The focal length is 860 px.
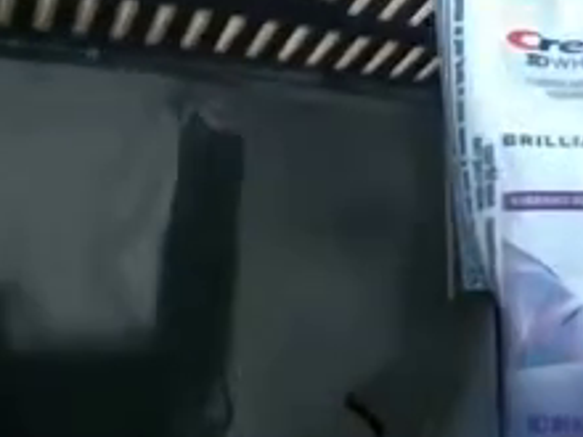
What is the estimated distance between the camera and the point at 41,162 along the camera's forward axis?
187mm

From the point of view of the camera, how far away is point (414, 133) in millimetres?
215

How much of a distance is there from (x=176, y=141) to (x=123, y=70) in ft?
0.060

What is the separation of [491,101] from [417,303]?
0.406 ft

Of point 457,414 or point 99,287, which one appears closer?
point 457,414

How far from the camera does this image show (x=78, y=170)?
189 millimetres

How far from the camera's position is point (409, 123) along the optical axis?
21.5cm

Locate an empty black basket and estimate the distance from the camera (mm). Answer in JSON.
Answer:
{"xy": [49, 247], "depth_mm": 186}

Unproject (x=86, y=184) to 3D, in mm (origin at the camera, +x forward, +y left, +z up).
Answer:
(189, 40, 7)

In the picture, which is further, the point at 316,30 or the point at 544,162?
the point at 316,30

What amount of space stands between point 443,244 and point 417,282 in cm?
1.2

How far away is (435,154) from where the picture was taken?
8.51 inches

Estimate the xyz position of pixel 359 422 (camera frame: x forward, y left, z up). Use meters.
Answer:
(0.072, -0.006, -0.017)

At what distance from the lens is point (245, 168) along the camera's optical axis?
7.92 inches

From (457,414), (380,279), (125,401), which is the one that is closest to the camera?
(457,414)

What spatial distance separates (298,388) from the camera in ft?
0.648

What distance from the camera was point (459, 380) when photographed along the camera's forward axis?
0.078m
